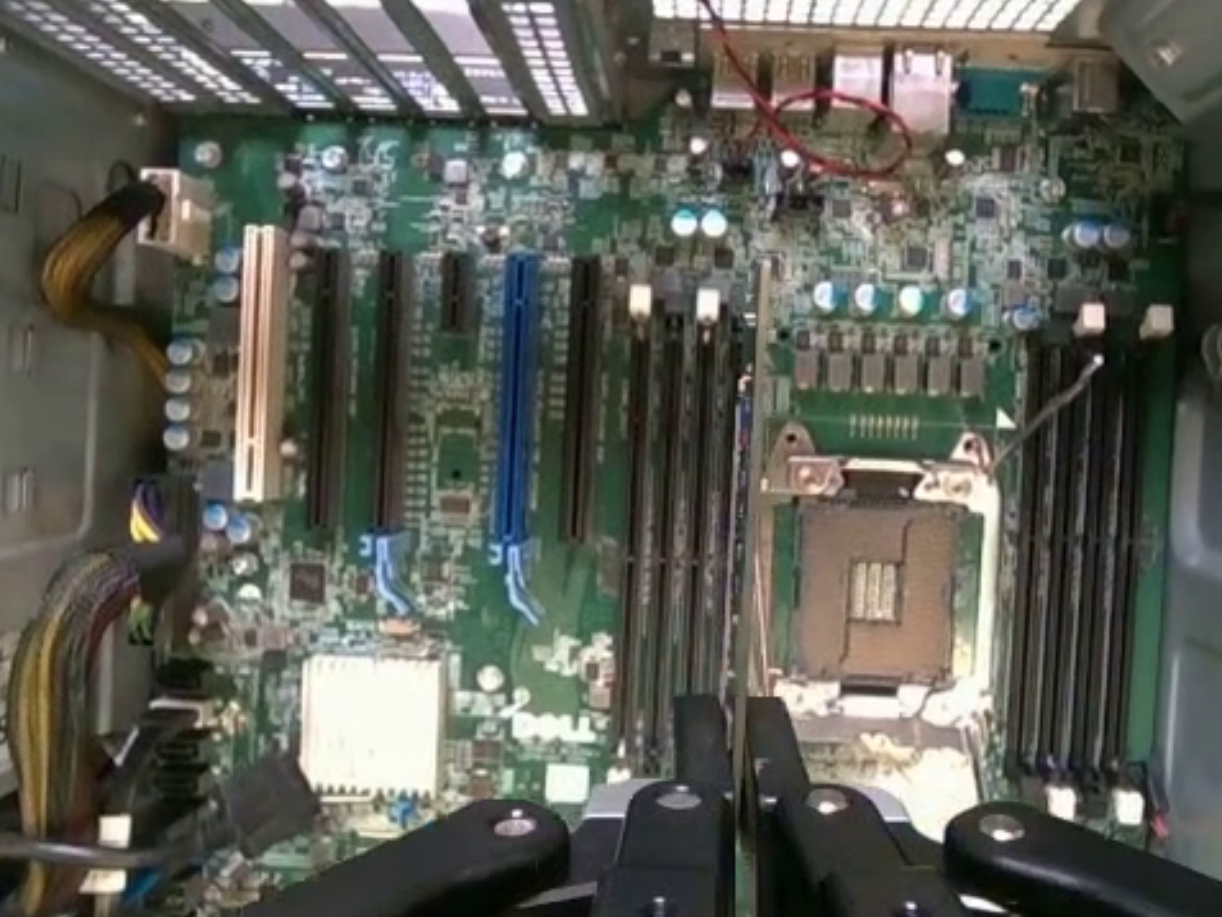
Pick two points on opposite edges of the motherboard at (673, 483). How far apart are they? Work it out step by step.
True size ≈ 30.6 cm
Edge pixels: (199, 514), (1165, 452)
Size in pixels = √((1165 - 199)² + (514 - 452)²) = 968 px
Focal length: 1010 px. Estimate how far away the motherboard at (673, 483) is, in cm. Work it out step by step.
Distance = focal length × true size / size in pixels = 1010 × 30.6 / 968 = 31.9 cm
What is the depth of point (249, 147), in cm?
32.6
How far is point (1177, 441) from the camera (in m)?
0.316
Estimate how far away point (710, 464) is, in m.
0.319
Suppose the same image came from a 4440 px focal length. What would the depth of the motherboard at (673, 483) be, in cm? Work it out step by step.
Distance = focal length × true size / size in pixels = 4440 × 30.6 / 968 = 140.4 cm
